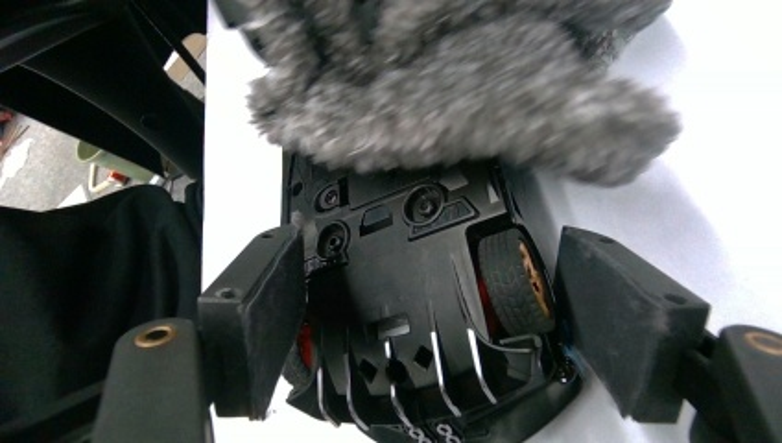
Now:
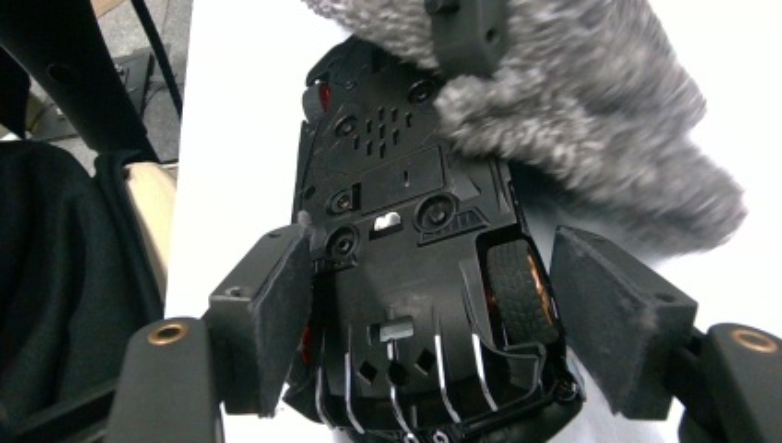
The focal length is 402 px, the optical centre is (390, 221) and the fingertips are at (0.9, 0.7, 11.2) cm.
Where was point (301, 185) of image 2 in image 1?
[288, 181]
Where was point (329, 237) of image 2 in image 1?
[319, 234]
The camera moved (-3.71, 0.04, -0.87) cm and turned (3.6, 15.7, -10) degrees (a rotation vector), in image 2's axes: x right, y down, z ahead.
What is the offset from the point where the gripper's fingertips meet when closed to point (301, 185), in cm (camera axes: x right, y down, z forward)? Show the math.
Match in image 1: (288, 181)
Lens distortion: small
Corrected for the turn = (288, 181) rotated by (-3.6, -15.7, 10) degrees = (168, 174)
Disparity in x = 168 - 301 = -133 px
Pixels from centre = 168 - 390 = -222 px
Depth = (focal length · move right - pixels from centre · move ahead) / disparity = (402 · (-3.71) - (-222) · (-0.87)) / (-133) = (-1491.42 - 193.14) / (-133) = -1684.56 / (-133) = 12.7 cm
Right of the camera = (x - centre x) · depth / focal length = (301 - 390) · 12.7 / 402 = -2.8 cm
Down from the camera = (y - centre y) · depth / focal length = (185 - 221) · 12.7 / 402 = -1.1 cm
Offset = (right, down, depth) - fingertips = (-2.8, -1.1, 12.7) - (0.9, 0.7, 11.2) = (-3.7, -1.8, 1.5) cm
Would closing now pinch that exact spot? no
